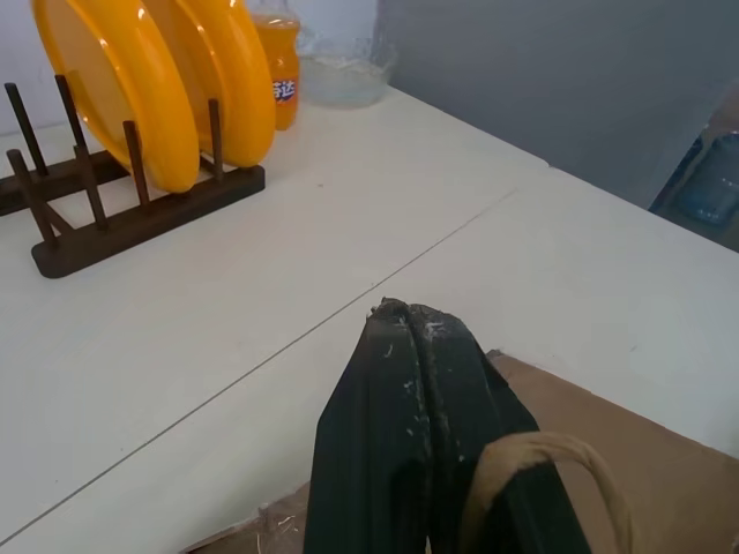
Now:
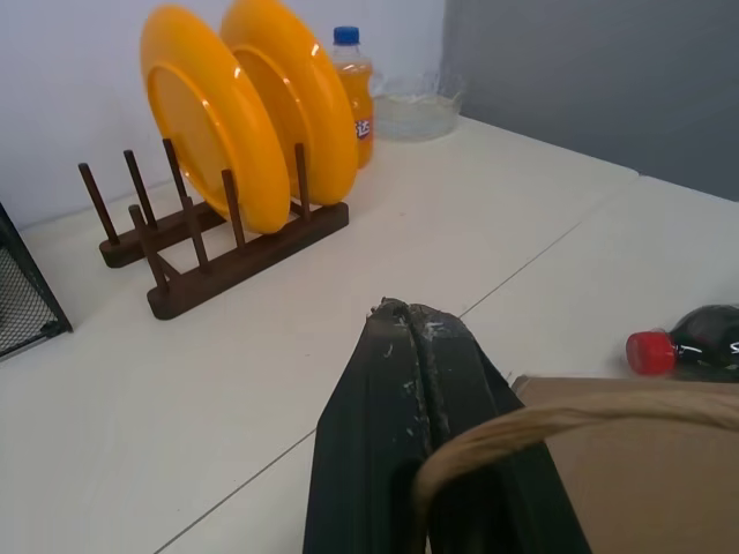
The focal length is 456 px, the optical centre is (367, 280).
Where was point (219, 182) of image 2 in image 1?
[121, 133]
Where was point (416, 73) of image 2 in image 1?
[348, 36]
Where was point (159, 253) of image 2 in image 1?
[49, 203]
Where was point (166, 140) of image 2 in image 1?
[60, 76]
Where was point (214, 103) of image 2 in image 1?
[113, 44]
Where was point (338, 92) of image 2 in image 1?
[257, 49]
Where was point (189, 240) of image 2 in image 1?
[84, 193]
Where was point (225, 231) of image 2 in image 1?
[127, 186]
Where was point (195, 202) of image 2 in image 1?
[93, 151]
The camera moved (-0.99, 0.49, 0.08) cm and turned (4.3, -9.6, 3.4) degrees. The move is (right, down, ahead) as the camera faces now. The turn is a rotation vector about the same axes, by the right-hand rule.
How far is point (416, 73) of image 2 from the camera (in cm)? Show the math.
Match in image 1: (348, 36)
Lens distortion: small
Without the rotation = (348, 36) rotated by (-4.3, 9.6, -3.4) degrees = (411, 77)
Shift in x = 411 - 416 = -5 px, too small to triangulate
Depth ≈ 74.9 cm
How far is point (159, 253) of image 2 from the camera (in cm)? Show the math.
Match in image 1: (49, 203)
Lens distortion: small
Without the rotation = (49, 203) rotated by (-4.3, 9.6, -3.4) degrees = (151, 258)
Shift in x = 151 - 159 = -8 px, too small to triangulate
Depth ≈ 43.1 cm
